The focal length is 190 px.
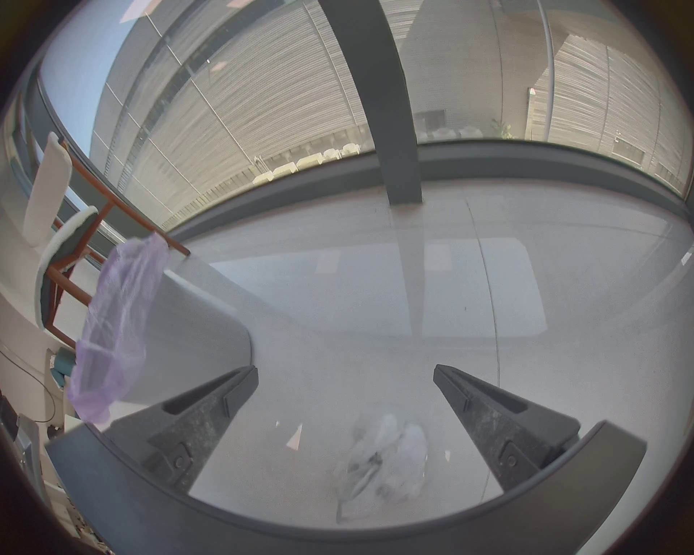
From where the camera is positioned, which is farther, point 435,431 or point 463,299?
point 463,299

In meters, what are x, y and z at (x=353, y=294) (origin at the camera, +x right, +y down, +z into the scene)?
(0.010, 0.022, 0.250)

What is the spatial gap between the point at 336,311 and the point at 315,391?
105mm

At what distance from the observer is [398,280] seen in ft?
0.77

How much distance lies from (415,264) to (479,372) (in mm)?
147

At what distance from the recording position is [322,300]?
26.4cm

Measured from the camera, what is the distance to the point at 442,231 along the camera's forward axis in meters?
0.24

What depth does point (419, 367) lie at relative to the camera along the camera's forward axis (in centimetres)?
17.7

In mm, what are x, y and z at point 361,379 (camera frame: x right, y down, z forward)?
(17, 114, 194)

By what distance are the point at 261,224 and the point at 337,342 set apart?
374mm

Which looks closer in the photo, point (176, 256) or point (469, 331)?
point (469, 331)

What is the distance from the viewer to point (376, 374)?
0.19 meters

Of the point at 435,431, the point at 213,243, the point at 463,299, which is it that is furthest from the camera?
the point at 213,243

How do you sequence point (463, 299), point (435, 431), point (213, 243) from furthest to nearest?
point (213, 243) → point (463, 299) → point (435, 431)

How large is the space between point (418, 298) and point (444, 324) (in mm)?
43

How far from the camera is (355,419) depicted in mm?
174

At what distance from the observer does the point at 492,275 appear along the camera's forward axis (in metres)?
0.19

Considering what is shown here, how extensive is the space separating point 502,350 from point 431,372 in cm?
7.9

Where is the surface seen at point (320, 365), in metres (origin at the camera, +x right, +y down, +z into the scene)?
(-0.032, 0.109, 0.220)

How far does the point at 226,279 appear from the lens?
0.39 meters

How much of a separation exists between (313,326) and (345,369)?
0.07 m

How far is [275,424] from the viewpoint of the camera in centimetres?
20.0

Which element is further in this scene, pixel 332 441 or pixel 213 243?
pixel 213 243
